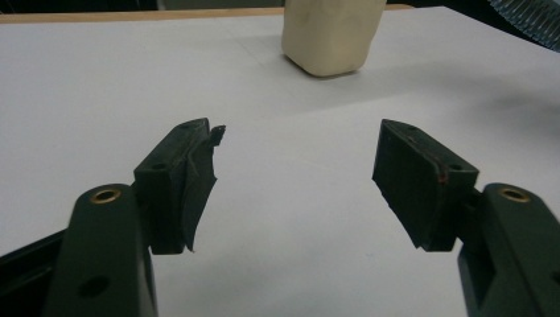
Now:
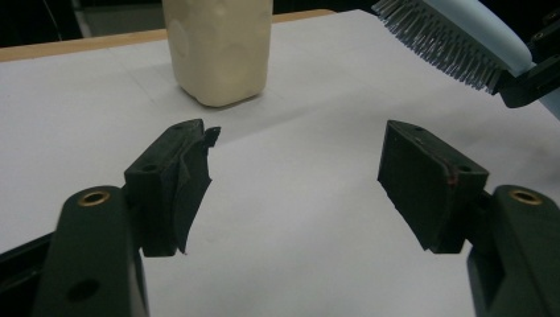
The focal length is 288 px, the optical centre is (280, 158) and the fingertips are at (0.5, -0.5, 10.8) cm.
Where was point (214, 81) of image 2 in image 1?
[326, 50]
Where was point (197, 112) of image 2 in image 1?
[302, 80]
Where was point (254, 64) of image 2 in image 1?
[363, 39]
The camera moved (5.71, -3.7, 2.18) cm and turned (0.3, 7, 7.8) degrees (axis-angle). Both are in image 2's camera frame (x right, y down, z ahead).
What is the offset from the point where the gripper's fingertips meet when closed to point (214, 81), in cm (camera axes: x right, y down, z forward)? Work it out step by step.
In image 1: (326, 50)
Lens distortion: small
Without the rotation = (326, 50) rotated by (-0.3, -7, -7.8) degrees = (276, 50)
Disparity in x = 276 − 214 = 62 px
Pixels from centre = 276 − 280 = -4 px
Depth = (focal length × move right − pixels from centre × move ahead) ÷ disparity = (288 × 5.71 − (-4) × 2.18) ÷ 62 = (1644.48 − (-8.72)) ÷ 62 = 1653.2 ÷ 62 = 26.7 cm
Right of the camera = (x − centre x) × depth ÷ focal length = (214 − 280) × 26.7 ÷ 288 = -6.1 cm
Down from the camera = (y − centre y) × depth ÷ focal length = (81 − 158) × 26.7 ÷ 288 = -7.1 cm
From the fingertips = (right, down, depth) − fingertips = (-6.1, -7.1, 26.7) − (0.5, -0.5, 10.8) = (-6.6, -6.6, 15.9) cm
Between the fingers? no
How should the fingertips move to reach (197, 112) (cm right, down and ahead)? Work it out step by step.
In image 1: (302, 80)
Lens distortion: small
Without the rotation = (302, 80) rotated by (-0.3, -7, -7.8) degrees = (256, 82)
Disparity in x = 256 − 197 = 59 px
Pixels from centre = 256 − 280 = -24 px
Depth = (focal length × move right − pixels from centre × move ahead) ÷ disparity = (288 × 5.71 − (-24) × 2.18) ÷ 59 = (1644.48 − (-52.32)) ÷ 59 = 1696.8 ÷ 59 = 28.8 cm
Right of the camera = (x − centre x) × depth ÷ focal length = (197 − 280) × 28.8 ÷ 288 = -8.3 cm
Down from the camera = (y − centre y) × depth ÷ focal length = (112 − 158) × 28.8 ÷ 288 = -4.6 cm
From the fingertips = (right, down, depth) − fingertips = (-8.3, -4.6, 28.8) − (0.5, -0.5, 10.8) = (-8.8, -4.1, 18.0) cm
Between the fingers? no
